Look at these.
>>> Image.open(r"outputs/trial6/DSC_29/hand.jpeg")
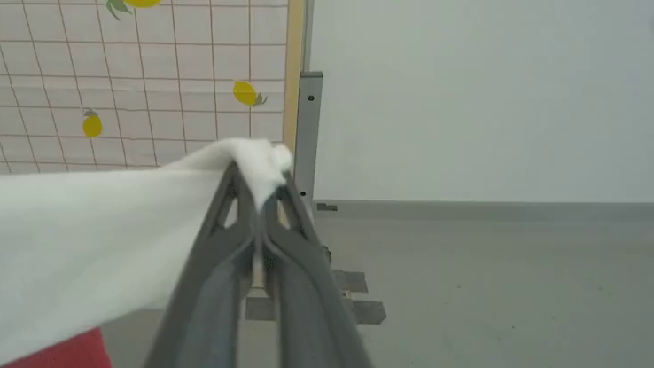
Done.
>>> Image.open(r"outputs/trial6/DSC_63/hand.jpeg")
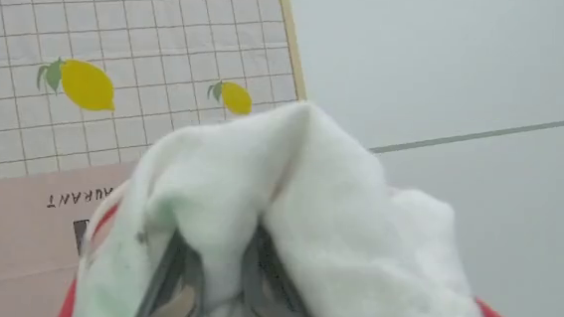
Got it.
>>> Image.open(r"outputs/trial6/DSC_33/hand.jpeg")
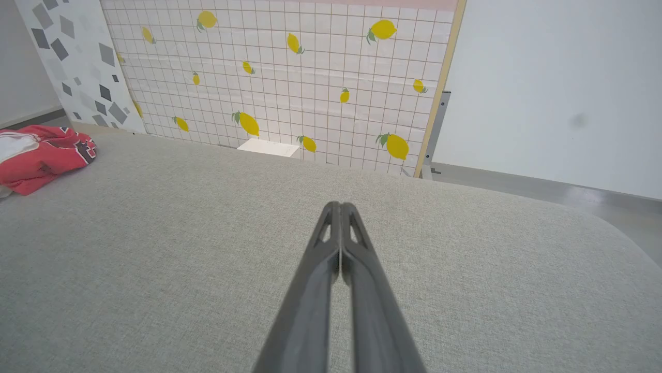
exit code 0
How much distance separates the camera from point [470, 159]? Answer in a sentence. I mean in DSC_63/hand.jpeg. I'd say 50.1 inches.
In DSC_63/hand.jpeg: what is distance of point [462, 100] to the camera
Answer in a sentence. Its depth is about 50.9 inches.
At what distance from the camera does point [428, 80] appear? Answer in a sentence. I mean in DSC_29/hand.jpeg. The camera is 31.9 inches from point [428, 80].
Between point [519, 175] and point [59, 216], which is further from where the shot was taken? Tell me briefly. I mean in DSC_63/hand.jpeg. Point [519, 175], I'd say.
